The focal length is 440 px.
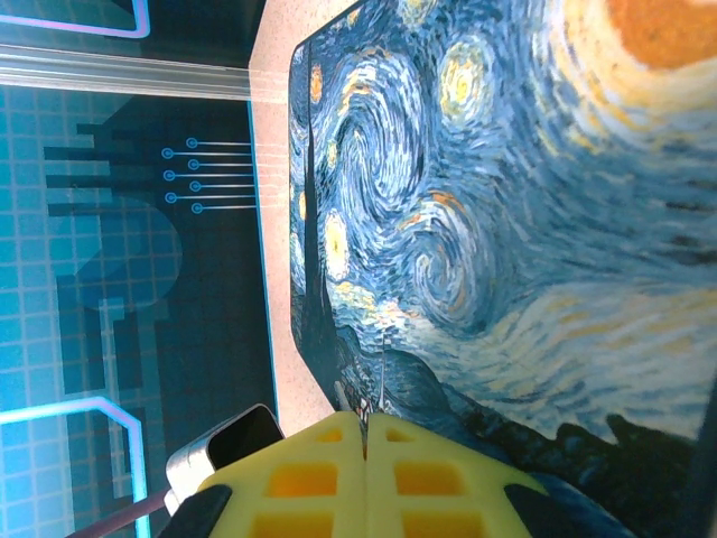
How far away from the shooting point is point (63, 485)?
2.032 ft

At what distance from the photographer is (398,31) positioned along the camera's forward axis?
9.2cm

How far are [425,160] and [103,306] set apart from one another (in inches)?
27.62

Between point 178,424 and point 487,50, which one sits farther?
point 178,424

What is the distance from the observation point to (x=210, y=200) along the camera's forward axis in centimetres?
73.3

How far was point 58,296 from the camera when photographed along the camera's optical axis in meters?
0.64

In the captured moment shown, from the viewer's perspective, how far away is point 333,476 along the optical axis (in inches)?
2.72

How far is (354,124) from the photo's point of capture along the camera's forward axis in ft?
0.39

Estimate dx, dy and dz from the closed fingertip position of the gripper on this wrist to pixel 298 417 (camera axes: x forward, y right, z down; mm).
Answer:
(453, -78, 145)

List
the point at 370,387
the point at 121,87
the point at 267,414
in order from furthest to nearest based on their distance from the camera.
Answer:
the point at 121,87
the point at 267,414
the point at 370,387

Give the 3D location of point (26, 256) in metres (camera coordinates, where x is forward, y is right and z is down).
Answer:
(0.625, -0.481, -0.025)

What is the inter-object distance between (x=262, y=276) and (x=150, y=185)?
0.23m

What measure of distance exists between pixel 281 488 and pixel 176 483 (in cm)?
10.8

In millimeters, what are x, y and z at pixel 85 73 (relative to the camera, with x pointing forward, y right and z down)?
(653, -413, -301)

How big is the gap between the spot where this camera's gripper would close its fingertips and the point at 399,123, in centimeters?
6.8

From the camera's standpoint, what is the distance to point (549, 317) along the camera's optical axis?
61 mm

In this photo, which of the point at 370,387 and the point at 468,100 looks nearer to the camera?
the point at 468,100

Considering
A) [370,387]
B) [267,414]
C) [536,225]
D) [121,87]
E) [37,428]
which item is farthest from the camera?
[121,87]

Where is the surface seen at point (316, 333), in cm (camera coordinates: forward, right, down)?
(15.9, -1.6, 2.2)

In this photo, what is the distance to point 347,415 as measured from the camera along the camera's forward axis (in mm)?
87

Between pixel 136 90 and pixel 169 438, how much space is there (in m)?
0.55

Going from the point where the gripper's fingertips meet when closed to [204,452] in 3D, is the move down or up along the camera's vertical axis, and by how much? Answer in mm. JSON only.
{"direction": "down", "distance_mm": 28}

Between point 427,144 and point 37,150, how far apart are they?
0.76 meters

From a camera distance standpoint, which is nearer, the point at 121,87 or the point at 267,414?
the point at 267,414

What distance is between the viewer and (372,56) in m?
0.10

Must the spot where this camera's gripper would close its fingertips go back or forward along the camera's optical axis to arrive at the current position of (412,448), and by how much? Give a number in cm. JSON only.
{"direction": "back", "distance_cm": 1.9}

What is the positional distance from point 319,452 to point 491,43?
0.233 feet
